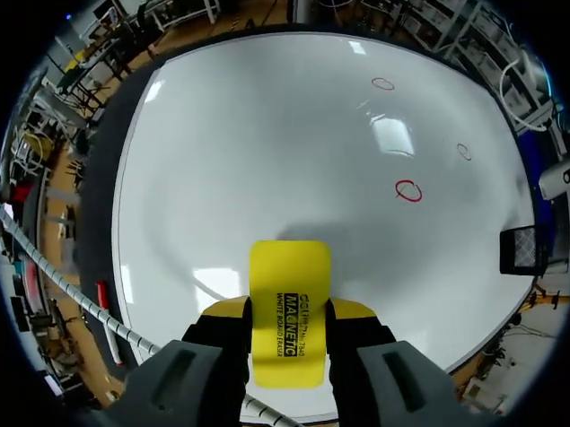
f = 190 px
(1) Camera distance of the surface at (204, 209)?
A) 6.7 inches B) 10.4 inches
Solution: A
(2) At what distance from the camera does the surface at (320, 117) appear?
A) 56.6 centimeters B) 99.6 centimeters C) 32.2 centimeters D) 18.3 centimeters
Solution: D
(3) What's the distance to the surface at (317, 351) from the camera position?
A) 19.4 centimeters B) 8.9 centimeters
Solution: B
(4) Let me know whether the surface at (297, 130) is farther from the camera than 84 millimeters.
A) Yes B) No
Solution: A
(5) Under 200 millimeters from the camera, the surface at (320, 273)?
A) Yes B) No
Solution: A
